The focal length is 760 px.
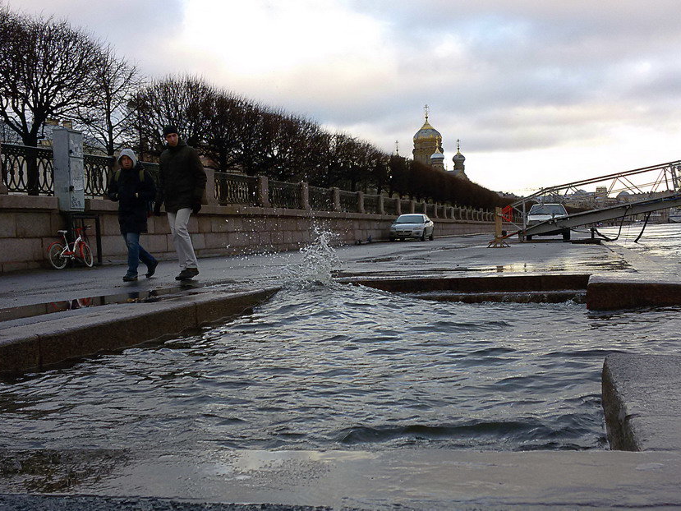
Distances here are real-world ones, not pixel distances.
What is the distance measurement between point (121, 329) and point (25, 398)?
1.47 m

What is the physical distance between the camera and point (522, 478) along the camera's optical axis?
2040 mm

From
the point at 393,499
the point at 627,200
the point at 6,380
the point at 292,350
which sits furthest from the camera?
the point at 627,200

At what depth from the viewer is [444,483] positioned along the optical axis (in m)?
2.04

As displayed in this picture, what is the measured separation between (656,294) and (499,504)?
554 cm

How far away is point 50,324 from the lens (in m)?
5.01

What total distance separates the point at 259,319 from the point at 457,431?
362 cm

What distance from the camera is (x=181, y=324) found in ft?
19.8

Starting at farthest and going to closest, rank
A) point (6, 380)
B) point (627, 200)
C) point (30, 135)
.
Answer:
point (30, 135), point (627, 200), point (6, 380)

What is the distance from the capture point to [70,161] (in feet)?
47.9

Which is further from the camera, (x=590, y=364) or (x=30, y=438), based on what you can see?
(x=590, y=364)

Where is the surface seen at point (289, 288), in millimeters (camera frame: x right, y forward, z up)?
(-568, 8387, -370)

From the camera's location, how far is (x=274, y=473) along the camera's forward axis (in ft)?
7.13

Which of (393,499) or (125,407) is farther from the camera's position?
(125,407)

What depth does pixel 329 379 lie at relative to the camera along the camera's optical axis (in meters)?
4.24

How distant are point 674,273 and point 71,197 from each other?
35.5ft

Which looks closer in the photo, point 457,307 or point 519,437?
point 519,437

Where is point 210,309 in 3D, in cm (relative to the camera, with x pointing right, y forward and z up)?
(-113, 655, -47)

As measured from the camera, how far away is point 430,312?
7.06 meters

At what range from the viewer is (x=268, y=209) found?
25.8 meters

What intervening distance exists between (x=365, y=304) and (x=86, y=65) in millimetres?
30031

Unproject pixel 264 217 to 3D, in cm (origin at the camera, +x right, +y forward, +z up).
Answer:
(-259, 2572, 131)

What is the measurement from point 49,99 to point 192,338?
3109cm
